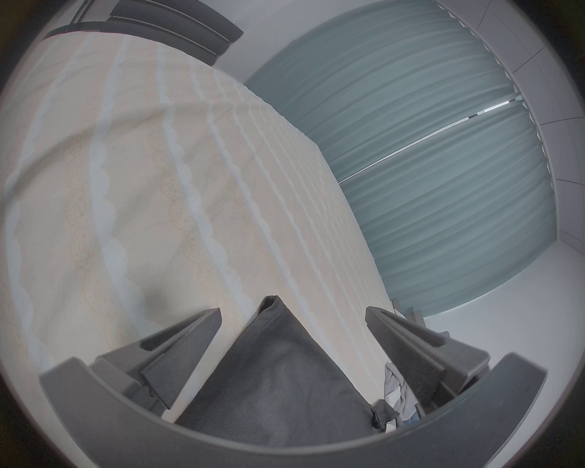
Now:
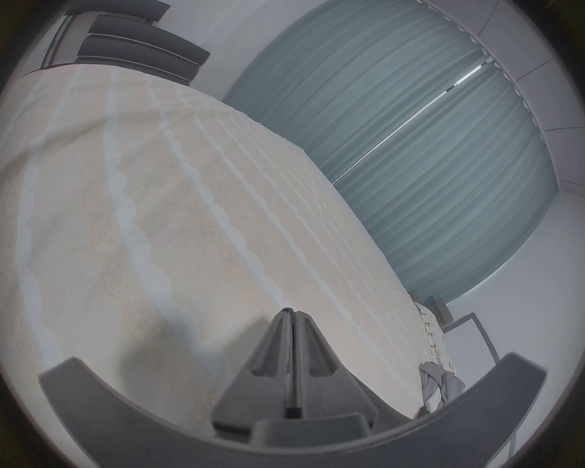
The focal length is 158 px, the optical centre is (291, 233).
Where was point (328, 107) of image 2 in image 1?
[349, 108]
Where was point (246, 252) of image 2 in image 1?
[270, 238]
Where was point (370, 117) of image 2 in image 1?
[388, 126]
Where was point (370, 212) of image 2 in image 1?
[369, 217]
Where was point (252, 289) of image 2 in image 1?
[272, 265]
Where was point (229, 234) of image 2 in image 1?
[260, 224]
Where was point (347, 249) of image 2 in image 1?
[340, 248]
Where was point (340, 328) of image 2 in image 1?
[325, 307]
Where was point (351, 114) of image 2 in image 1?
[370, 120]
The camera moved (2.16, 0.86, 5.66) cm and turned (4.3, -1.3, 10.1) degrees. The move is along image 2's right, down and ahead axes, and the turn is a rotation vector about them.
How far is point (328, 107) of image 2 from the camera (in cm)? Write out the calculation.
Match in image 1: (349, 108)
Lens distortion: too large to triangulate
Depth by eye ~ 109.1 cm
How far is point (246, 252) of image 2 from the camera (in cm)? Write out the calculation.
Match in image 1: (270, 238)
Lens distortion: small
With the camera's turn undone = (270, 238) rotated by (-4.3, 1.3, -10.1) degrees = (276, 253)
Disparity in x = 276 - 246 = 30 px
Pixels from centre = 276 - 291 = -15 px
Depth = (focal length * move right - pixels from centre * move ahead) / disparity = (158 * 2.16 - (-15) * 5.66) / 30 = (341.28 - (-84.9)) / 30 = 426.18 / 30 = 14.2 cm
